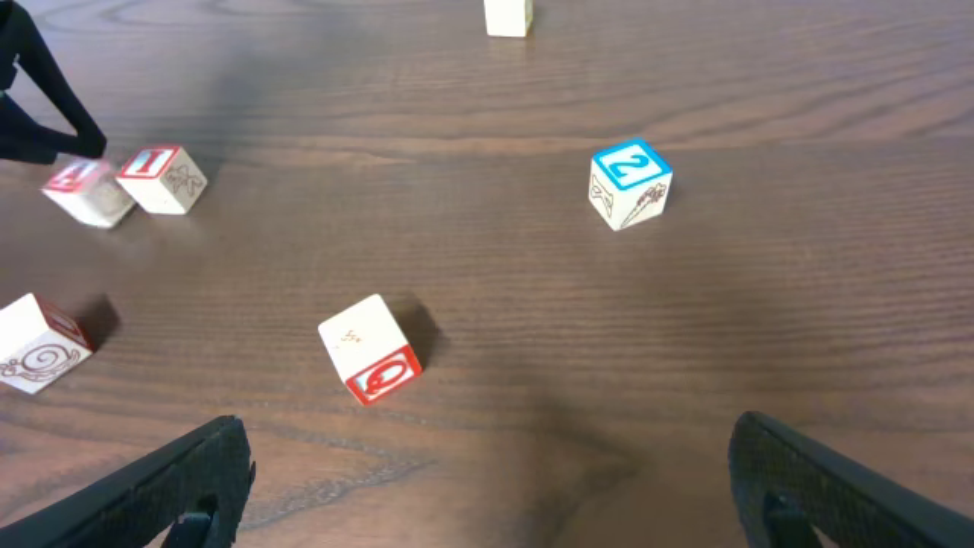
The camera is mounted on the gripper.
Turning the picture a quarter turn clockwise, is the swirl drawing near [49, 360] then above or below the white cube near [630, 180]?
Above
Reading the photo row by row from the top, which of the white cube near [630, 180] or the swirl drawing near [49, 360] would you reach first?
The white cube
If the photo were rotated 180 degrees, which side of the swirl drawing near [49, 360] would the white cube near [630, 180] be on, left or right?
Left
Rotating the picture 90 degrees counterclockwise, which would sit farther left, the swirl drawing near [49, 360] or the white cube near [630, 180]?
The white cube
